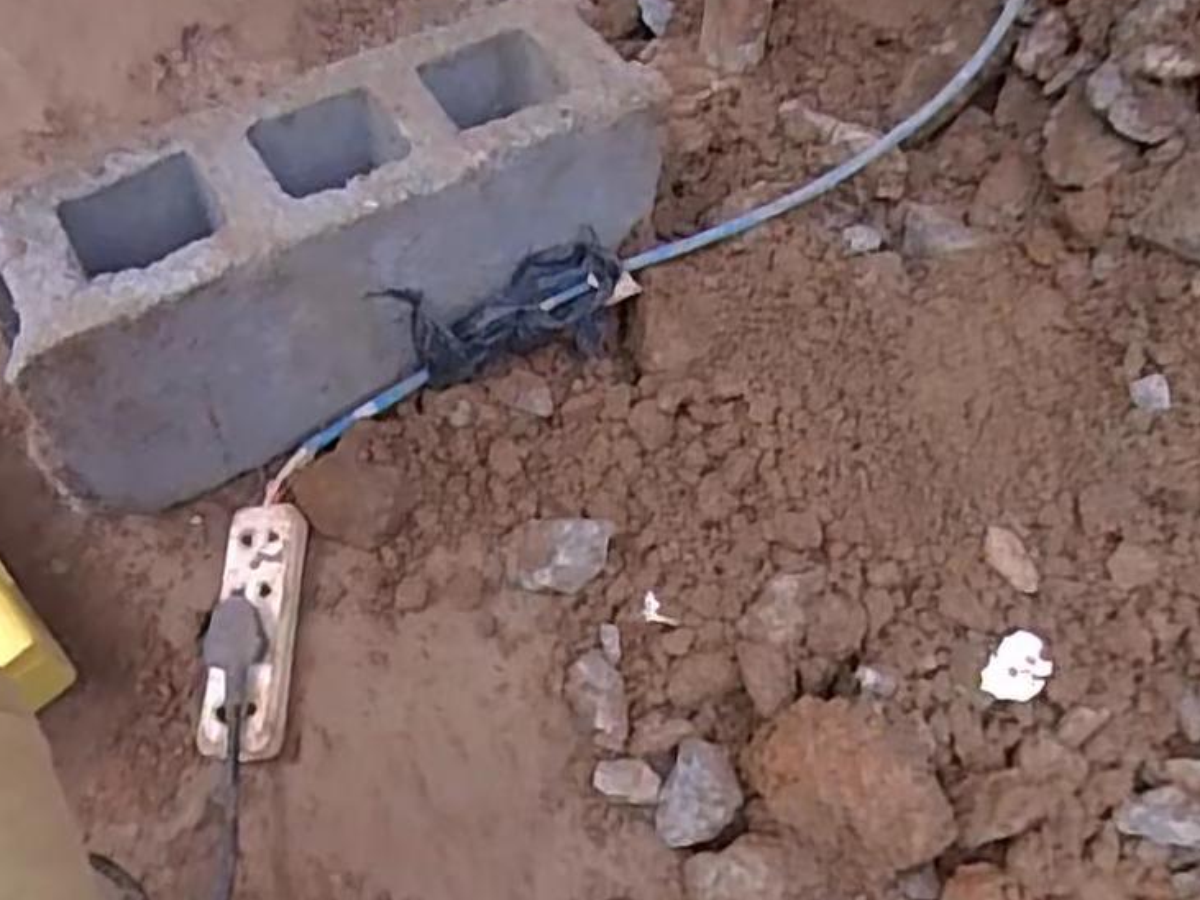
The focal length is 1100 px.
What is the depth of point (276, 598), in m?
0.610
